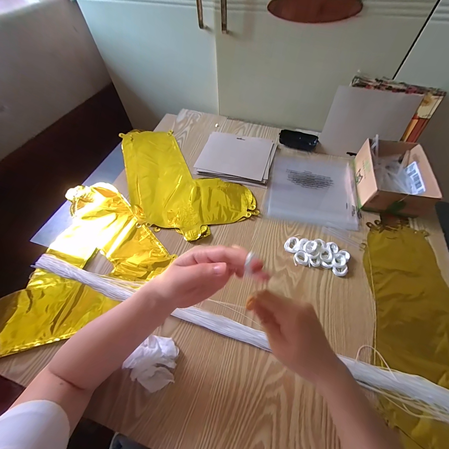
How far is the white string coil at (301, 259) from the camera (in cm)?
42.2
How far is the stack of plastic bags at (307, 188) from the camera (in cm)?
53.2
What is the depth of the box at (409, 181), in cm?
50.0
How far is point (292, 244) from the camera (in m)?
0.435
